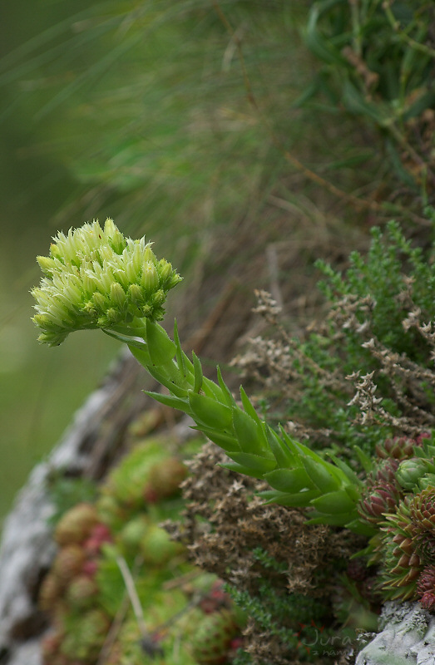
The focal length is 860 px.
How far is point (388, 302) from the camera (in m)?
0.345
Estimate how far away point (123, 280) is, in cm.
27.9
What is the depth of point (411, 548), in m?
0.277
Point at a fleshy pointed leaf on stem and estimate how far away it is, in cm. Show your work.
Pixel: (181, 354)
Edge pixels: (175, 319), (186, 377)
Size in the image = √((186 − 175)² + (377 − 319)²) = 59 px
Physical size ≈ 2.0 cm
Distance = focal length × physical size / size in the image = 860 × 2.0 / 59 = 29.2 cm
